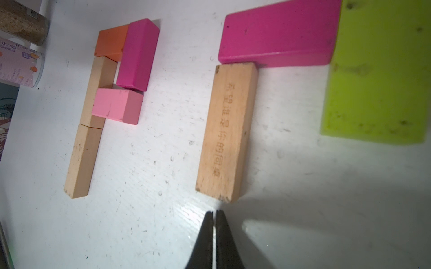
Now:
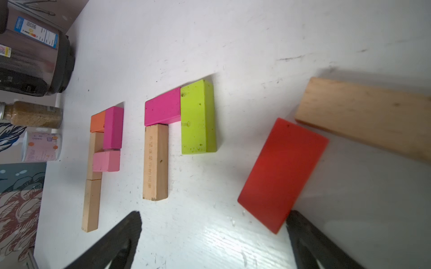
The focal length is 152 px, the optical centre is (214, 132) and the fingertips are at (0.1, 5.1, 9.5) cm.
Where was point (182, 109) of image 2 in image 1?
[341, 36]
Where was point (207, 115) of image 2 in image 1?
out of view
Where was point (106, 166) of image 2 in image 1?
[120, 114]
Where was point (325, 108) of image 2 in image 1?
out of view
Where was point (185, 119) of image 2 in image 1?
[352, 59]
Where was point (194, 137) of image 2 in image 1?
[382, 102]
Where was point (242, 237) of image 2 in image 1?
out of view
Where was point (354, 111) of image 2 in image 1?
out of view
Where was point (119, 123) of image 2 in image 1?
[150, 51]
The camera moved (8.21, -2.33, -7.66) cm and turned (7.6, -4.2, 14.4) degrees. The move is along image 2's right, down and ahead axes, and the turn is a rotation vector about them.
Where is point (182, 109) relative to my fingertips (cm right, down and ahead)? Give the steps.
In image 1: (341, 36)
Lens distortion: small
With the camera's turn undone = (341, 36) rotated by (-7.6, 4.2, -14.4) degrees = (324, 29)
Shift in x = 324 - 182 = 142 px
Pixels from centre = 324 - 214 = 110 px
Depth = (focal length · move right - pixels from centre · move ahead) / shift = (152 · 8.21 - 110 · (-7.66)) / 142 = (1247.92 - (-842.6)) / 142 = 2090.52 / 142 = 14.7 cm
Right of the camera = (x - centre x) · depth / focal length = (182 - 214) · 14.7 / 152 = -3.1 cm
Down from the camera = (y - centre y) · depth / focal length = (109 - 132) · 14.7 / 152 = -2.2 cm
Offset = (right, down, depth) - fingertips = (-3.1, -2.2, 14.7) - (0.1, 5.1, 9.5) = (-3.2, -7.3, 5.2) cm
Would the fingertips close on that exact spot? no
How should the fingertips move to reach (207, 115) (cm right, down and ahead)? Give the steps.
In image 1: out of view, so can't triangulate
Depth ≈ 13.1 cm
Right of the camera = (x - centre x) · depth / focal length = (207 - 214) · 13.1 / 152 = -0.6 cm
Down from the camera = (y - centre y) · depth / focal length = (115 - 132) · 13.1 / 152 = -1.5 cm
Offset = (right, down, depth) - fingertips = (-0.6, -1.5, 13.1) - (0.1, 5.1, 9.5) = (-0.7, -6.6, 3.6) cm
Would the fingertips close on that exact spot? no
